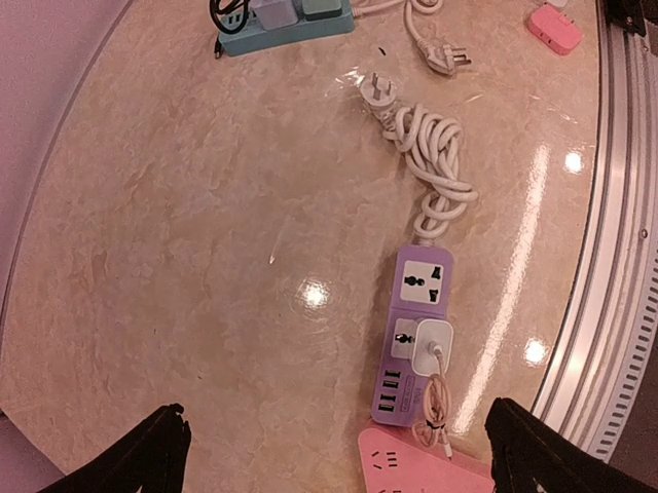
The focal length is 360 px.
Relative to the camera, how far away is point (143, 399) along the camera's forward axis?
14.01 inches

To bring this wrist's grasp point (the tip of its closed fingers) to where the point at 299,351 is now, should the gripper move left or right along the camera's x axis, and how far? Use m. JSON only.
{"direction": "left", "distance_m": 0.030}

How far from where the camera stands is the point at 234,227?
36.4 cm

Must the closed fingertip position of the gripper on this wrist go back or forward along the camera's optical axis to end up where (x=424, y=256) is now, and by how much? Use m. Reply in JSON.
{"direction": "forward", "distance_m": 0.209}

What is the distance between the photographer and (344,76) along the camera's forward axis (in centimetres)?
36.9

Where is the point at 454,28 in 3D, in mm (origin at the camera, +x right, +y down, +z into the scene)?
(148, -259, 359)

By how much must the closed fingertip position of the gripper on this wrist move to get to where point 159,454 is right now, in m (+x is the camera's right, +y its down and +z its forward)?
(-0.046, 0.004, -0.016)

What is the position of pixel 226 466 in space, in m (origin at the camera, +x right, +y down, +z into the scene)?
(-0.112, 0.237, 0.332)

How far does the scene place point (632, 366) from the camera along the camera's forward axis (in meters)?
0.279

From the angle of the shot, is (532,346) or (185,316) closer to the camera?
(532,346)

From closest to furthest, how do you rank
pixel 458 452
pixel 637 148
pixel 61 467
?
pixel 458 452
pixel 637 148
pixel 61 467

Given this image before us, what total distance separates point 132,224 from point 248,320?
18.6cm

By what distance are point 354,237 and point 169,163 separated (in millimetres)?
232

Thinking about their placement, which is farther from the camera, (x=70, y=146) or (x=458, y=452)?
(x=70, y=146)

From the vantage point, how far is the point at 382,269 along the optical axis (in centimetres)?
33.6

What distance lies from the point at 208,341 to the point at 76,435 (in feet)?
0.898

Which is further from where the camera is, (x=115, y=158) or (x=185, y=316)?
(x=115, y=158)

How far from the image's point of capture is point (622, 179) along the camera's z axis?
1.008 feet

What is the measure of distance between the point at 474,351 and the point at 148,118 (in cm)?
45.8

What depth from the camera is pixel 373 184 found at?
34.8 cm

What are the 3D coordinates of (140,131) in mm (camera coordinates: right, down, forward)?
(-240, -146, 402)

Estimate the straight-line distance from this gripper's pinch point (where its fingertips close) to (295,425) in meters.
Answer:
0.268

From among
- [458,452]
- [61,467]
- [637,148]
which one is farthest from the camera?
[61,467]

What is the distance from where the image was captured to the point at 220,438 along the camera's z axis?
1.107 feet

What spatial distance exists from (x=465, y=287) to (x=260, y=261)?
7.82 inches

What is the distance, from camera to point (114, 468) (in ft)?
0.192

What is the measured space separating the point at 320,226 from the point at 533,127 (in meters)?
0.250
